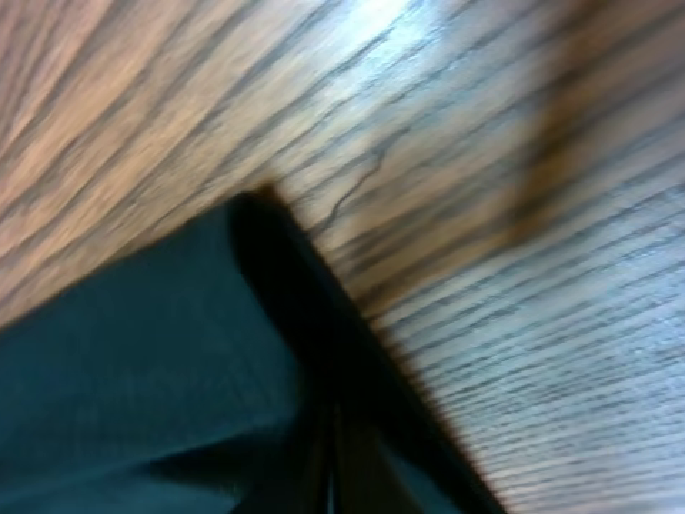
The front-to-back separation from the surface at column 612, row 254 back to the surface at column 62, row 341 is 6.1 cm.
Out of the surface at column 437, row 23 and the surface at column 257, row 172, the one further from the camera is the surface at column 257, row 172.
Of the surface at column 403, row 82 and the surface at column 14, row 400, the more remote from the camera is the surface at column 14, row 400.
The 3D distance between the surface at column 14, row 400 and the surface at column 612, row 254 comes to 20.0 cm.
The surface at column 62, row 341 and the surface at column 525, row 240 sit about 14.1 cm from each other.
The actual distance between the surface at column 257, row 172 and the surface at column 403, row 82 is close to 3.6 cm.
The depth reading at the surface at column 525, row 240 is 8.9 cm.
